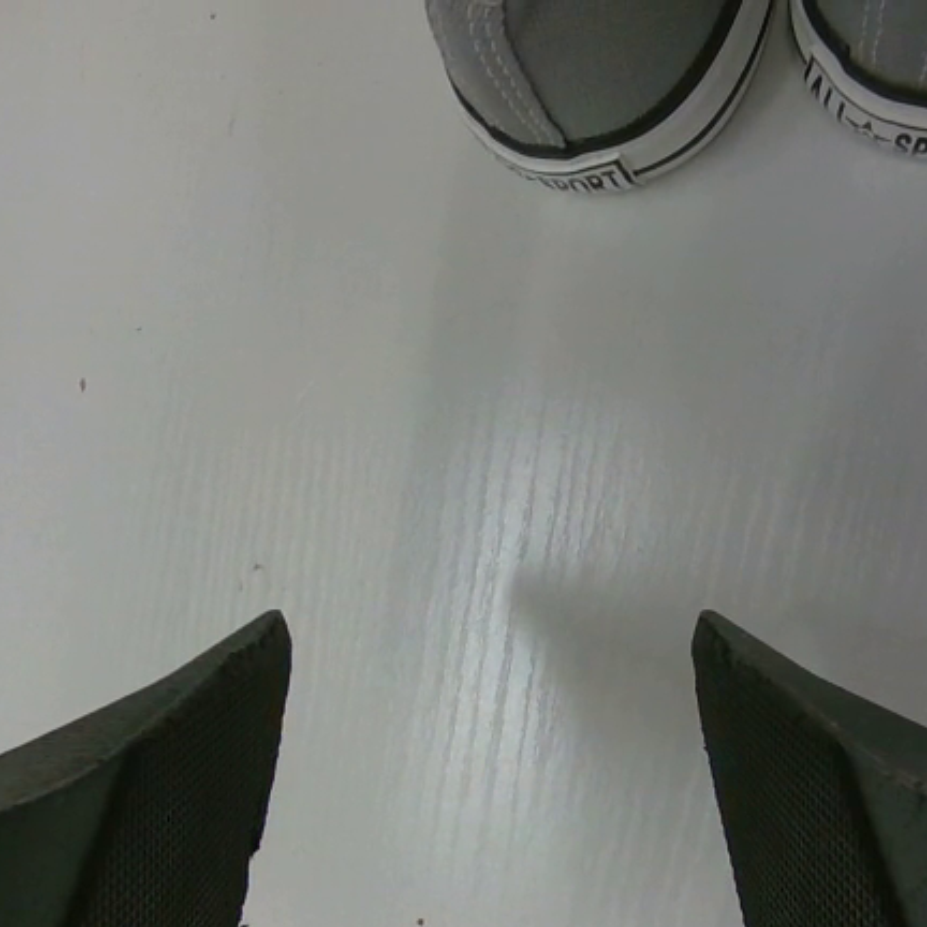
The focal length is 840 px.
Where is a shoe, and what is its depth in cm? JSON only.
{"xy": [591, 95], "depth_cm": 14.6}
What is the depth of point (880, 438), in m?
0.163
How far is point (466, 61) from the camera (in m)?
0.136
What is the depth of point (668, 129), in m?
0.159
